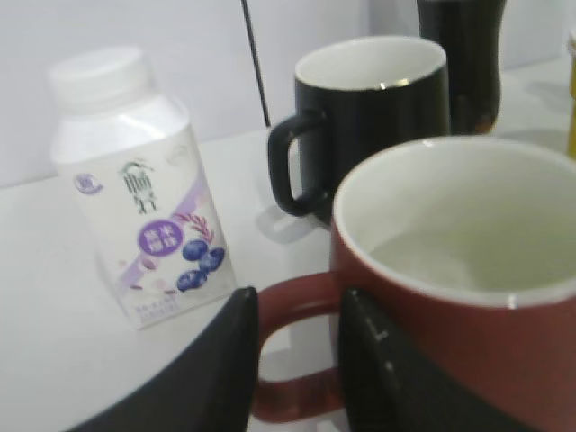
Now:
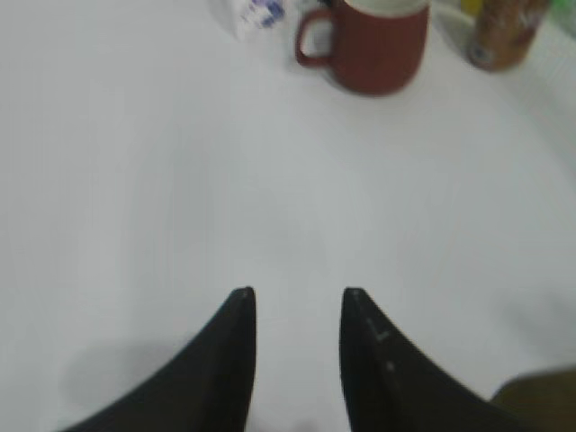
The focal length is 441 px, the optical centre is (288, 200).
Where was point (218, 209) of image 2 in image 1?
out of view
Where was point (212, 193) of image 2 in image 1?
out of view
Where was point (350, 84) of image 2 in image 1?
out of view
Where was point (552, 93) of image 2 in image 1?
out of view
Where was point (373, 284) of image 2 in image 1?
out of view
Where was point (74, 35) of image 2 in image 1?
out of view
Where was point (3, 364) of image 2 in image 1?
out of view
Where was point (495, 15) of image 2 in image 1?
out of view
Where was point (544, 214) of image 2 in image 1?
out of view
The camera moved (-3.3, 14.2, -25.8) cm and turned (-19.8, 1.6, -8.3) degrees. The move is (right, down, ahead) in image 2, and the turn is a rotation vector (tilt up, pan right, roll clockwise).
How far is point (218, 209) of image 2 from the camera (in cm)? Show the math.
Same point in image 1: out of view, so can't triangulate
Depth by eye ~ 34.8 cm
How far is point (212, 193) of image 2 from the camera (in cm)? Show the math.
Same point in image 1: out of view, so can't triangulate
Depth by eye ~ 35.8 cm
